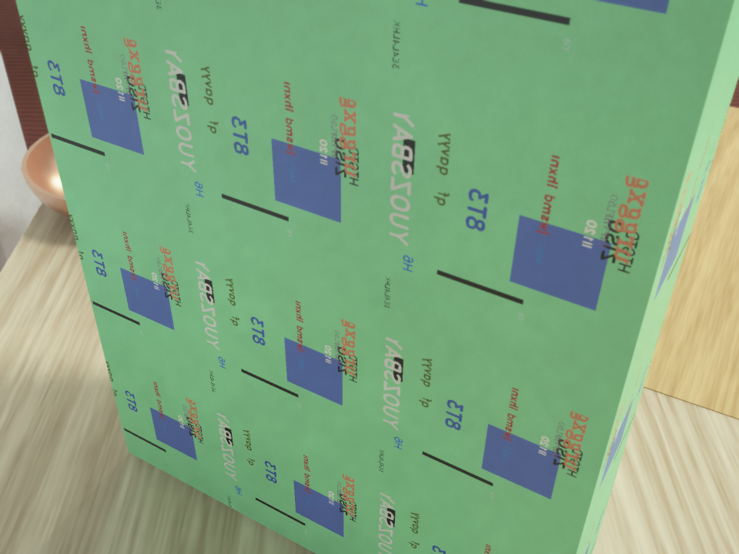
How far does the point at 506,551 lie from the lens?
0.278 metres

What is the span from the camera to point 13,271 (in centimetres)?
50.1

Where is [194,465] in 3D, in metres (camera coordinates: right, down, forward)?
(-0.078, 0.084, 0.362)

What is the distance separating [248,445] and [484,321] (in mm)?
141

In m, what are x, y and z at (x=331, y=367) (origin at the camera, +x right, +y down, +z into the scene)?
(-0.013, 0.030, 0.274)

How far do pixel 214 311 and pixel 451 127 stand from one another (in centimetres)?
12.9

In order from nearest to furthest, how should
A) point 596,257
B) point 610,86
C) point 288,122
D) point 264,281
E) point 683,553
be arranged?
point 610,86
point 596,257
point 288,122
point 264,281
point 683,553

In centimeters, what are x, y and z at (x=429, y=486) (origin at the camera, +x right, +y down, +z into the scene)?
(2.1, 7.2, 28.1)

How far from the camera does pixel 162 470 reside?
14.99 inches

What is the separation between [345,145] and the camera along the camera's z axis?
0.220 metres

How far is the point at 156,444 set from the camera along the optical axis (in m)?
0.370

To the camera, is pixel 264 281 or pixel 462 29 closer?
pixel 462 29

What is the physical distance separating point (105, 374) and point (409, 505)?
0.210 m

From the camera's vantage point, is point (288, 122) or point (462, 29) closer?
point (462, 29)

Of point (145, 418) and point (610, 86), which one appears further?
point (145, 418)

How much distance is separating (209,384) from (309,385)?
5.3 centimetres

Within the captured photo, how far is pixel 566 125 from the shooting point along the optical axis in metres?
0.183

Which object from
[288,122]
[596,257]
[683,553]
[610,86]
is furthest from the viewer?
[683,553]

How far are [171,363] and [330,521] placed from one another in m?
0.090

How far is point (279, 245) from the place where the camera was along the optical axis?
25.5cm

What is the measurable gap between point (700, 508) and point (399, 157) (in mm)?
251

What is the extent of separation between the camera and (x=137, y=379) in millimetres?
348

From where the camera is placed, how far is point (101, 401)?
417mm
